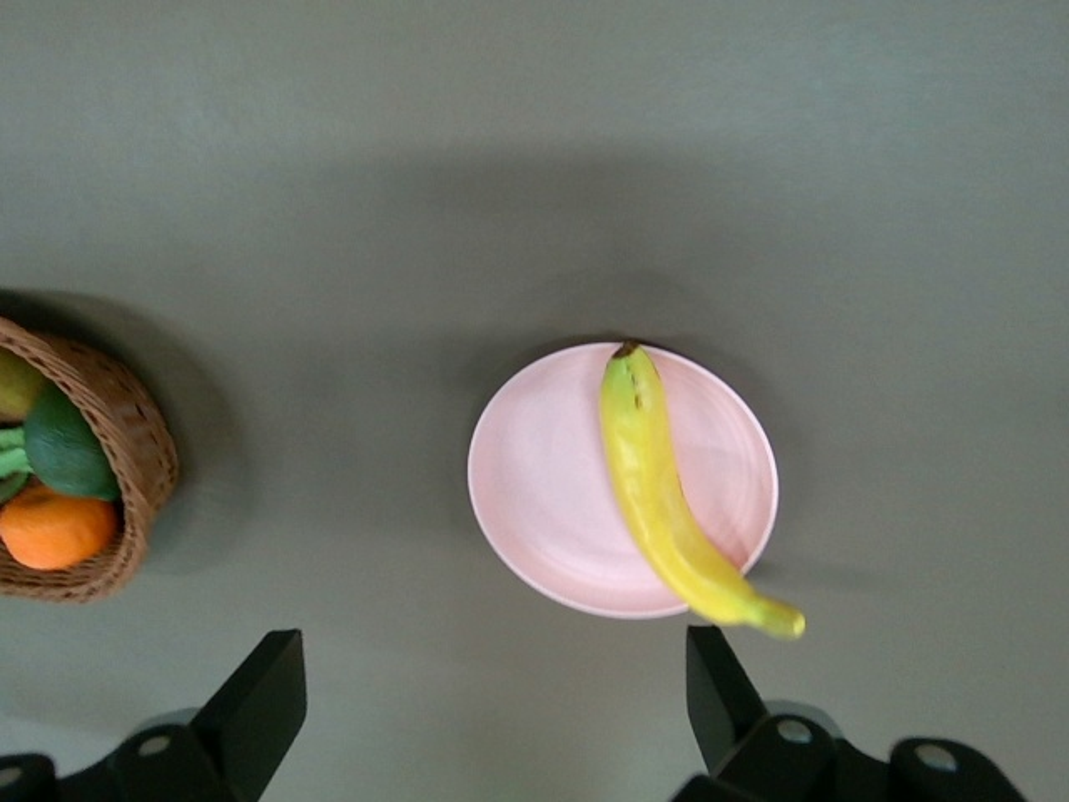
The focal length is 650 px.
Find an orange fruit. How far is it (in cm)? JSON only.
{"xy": [50, 530], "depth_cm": 47.1}
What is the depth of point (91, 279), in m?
0.47
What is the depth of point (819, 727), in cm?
10.2
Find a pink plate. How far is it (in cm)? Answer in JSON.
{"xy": [540, 488], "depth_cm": 44.1}
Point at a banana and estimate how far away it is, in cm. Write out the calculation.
Pixel: (689, 563)
Edge pixels: (602, 382), (746, 623)
Apparent span = √((746 - 602)² + (623 - 382)²) = 281 px
Actual span ≈ 17.1 cm
Depth = focal length · actual span / apparent span = 650 · 17.1 / 281 = 39.6 cm
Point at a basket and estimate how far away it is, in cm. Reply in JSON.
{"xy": [124, 418], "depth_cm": 45.0}
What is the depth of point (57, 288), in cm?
47.6
